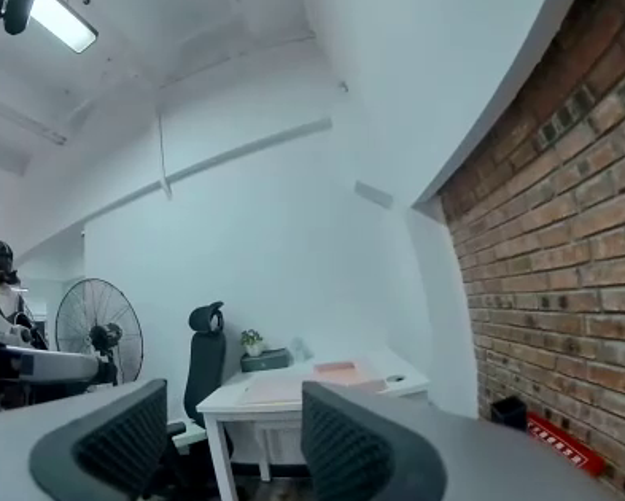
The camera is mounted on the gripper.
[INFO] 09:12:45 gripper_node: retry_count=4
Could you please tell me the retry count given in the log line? It is 4.
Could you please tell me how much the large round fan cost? Sorry, the photo can't tell me what the fan cost.
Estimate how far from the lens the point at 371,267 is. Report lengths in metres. 1.34m.
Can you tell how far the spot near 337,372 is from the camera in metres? 0.92m.
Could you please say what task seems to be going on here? No clear task is visible.
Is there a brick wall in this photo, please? Yes, there is a brick wall on the right side.
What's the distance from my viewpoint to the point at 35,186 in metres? 1.59m.
